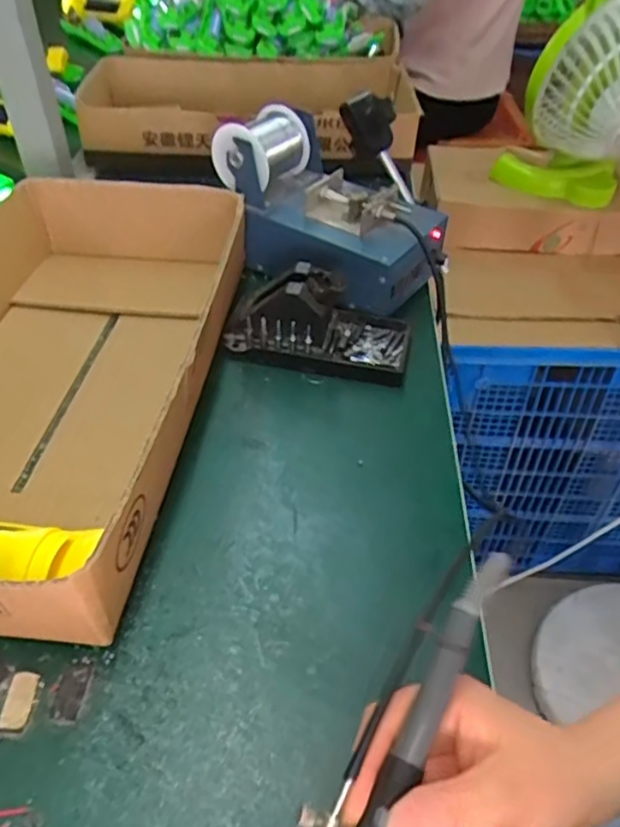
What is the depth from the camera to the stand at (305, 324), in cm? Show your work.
Edge pixels: (231, 316), (409, 352)
True size across the view ≈ 15.7 cm
Size in the image = √((409 - 231)² + (352 - 316)²) = 182 px
Focal length ≈ 650 px
Distance from the camera = focal length · true size / size in the image = 650 · 15.7 / 182 = 56.1 cm
